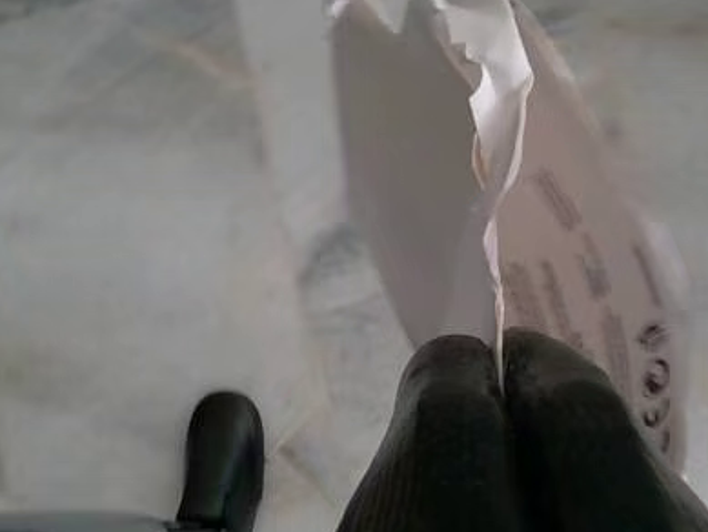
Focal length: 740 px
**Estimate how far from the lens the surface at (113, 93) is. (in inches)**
31.2 in

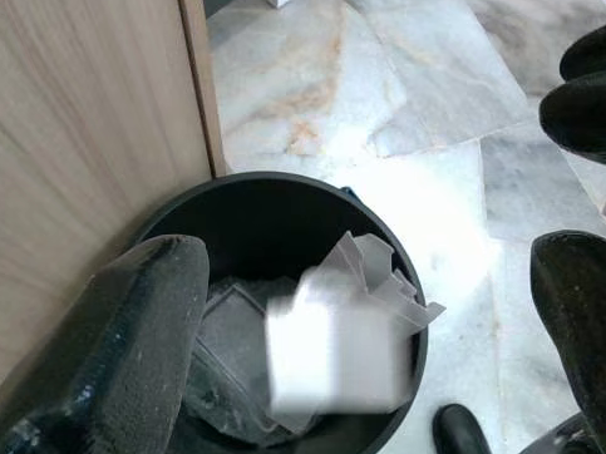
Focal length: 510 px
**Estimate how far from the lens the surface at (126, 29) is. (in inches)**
12.2 in

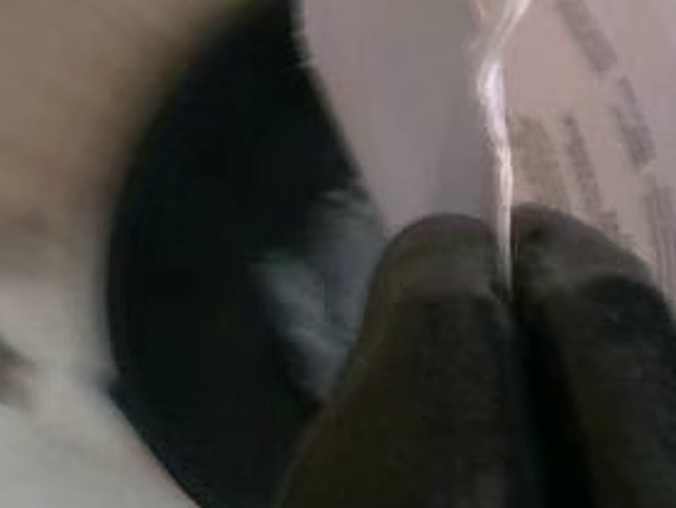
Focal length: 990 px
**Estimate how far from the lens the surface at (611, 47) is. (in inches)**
4.9 in

